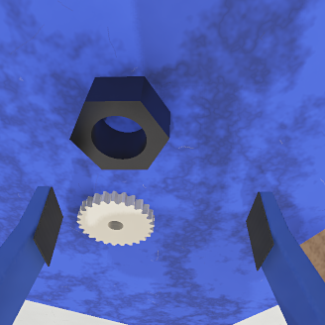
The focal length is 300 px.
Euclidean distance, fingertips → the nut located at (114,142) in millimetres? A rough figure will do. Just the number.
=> 37
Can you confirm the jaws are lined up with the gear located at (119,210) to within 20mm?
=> No
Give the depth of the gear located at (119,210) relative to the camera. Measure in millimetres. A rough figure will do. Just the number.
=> 187
